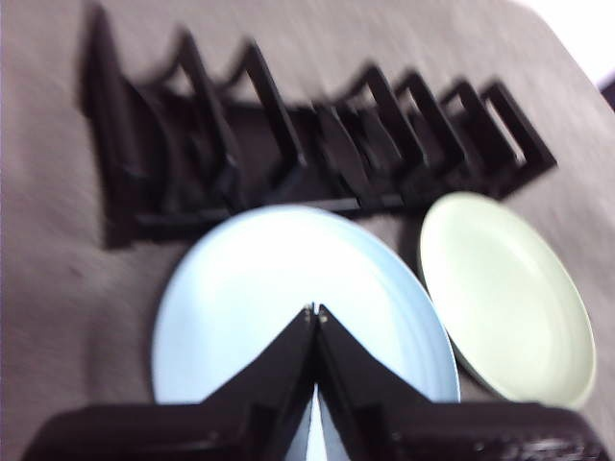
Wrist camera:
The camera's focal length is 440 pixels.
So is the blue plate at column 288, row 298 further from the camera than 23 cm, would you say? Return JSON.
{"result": true}
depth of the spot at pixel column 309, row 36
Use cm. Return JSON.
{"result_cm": 49.6}
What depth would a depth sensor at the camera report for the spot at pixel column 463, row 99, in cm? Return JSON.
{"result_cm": 46.9}
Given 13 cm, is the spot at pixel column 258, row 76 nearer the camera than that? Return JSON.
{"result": false}
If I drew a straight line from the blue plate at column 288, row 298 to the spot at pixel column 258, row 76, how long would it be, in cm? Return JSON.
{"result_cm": 15.5}
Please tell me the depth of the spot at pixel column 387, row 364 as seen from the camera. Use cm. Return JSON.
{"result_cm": 31.0}
